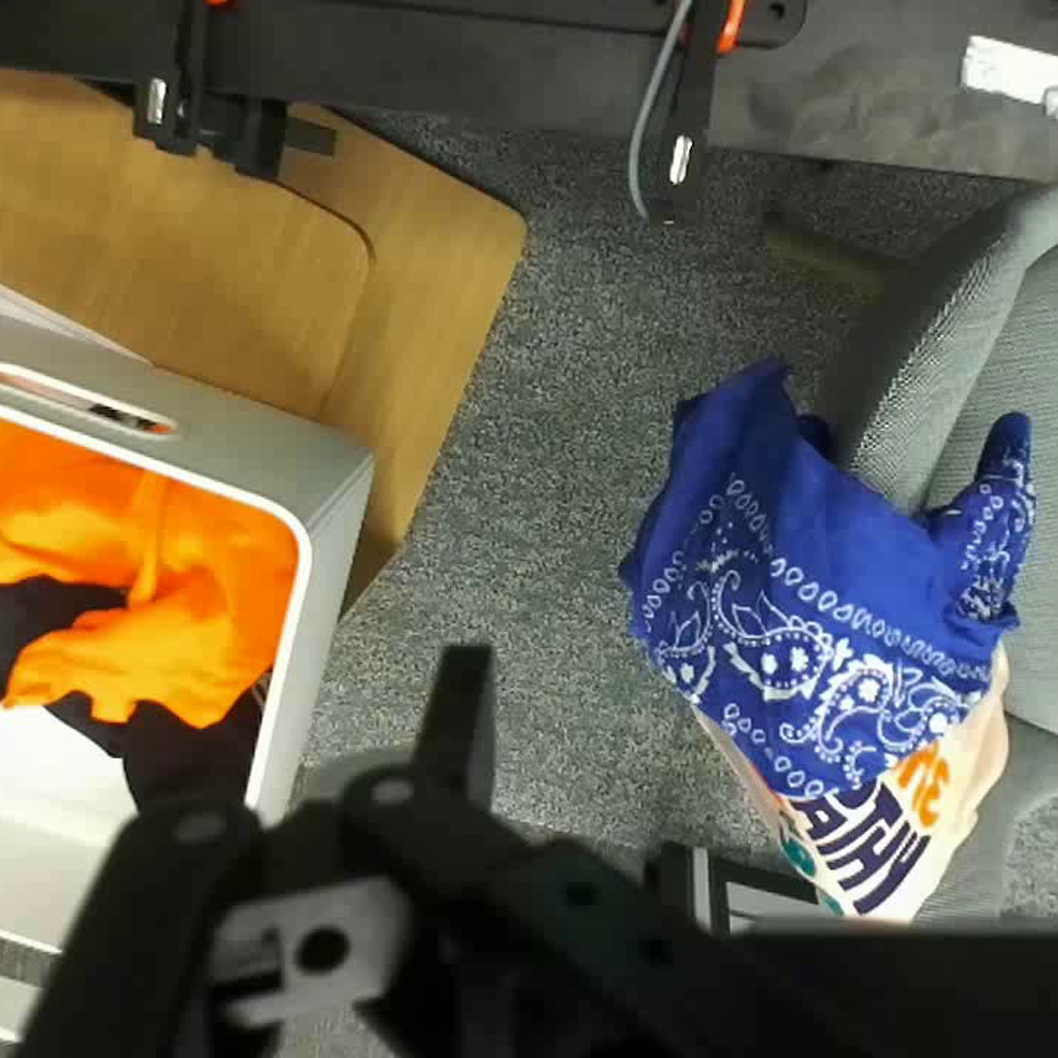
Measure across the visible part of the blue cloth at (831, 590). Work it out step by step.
Actual size ≈ 21.6 cm
Endpoints: (631, 549), (1011, 627)
Apparent size = √((1011 - 631)² + (627 - 549)²) = 388 px
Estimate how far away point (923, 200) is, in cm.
118.6
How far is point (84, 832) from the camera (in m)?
0.81
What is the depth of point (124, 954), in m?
0.09
